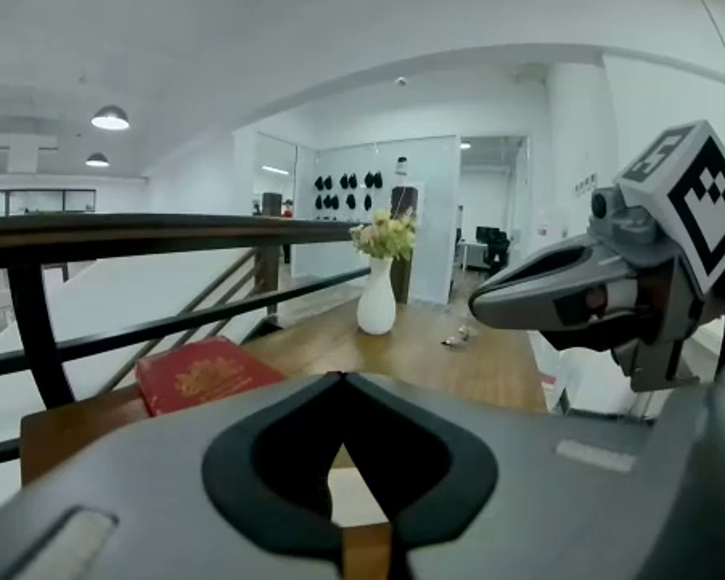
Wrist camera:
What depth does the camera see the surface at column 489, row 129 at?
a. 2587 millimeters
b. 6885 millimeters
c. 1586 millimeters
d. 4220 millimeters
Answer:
a
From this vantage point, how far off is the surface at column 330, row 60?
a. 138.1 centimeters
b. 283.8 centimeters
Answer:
a
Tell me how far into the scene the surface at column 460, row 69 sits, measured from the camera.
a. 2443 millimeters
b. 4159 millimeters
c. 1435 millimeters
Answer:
a
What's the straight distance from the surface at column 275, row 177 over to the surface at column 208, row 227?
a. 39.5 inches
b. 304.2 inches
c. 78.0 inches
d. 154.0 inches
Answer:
d
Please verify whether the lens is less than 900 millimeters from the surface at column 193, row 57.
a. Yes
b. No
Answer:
b
